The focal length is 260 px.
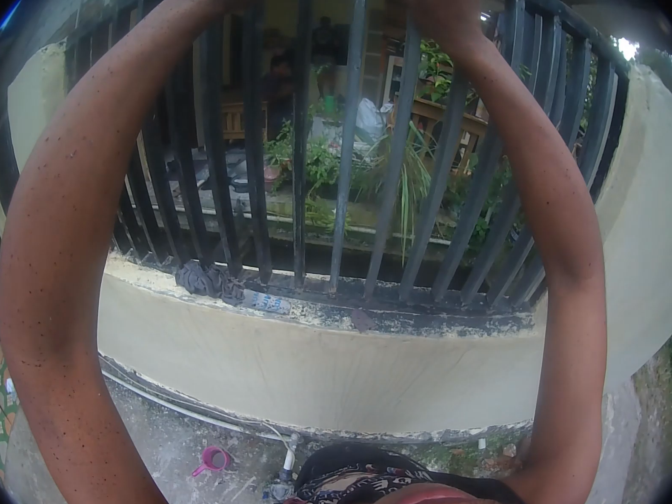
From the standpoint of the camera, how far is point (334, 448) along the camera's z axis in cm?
49.0

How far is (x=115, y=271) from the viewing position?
18.40 inches

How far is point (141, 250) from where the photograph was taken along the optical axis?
19.16 inches

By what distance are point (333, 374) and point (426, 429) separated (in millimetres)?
762

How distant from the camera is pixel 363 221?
1569 millimetres

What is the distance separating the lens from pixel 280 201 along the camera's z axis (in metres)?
1.638

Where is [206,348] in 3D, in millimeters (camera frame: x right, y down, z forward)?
(-328, 243, 573)

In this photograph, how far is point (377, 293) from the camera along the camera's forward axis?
18.49 inches

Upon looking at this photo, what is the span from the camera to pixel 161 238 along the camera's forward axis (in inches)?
18.46

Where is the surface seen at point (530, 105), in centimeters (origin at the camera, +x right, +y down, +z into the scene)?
(17.6, -13.3, 15.9)

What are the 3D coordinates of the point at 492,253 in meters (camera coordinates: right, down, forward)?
(0.263, 0.001, 0.384)

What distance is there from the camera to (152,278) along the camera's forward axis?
481 mm

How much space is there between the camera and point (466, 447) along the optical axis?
106.9 centimetres
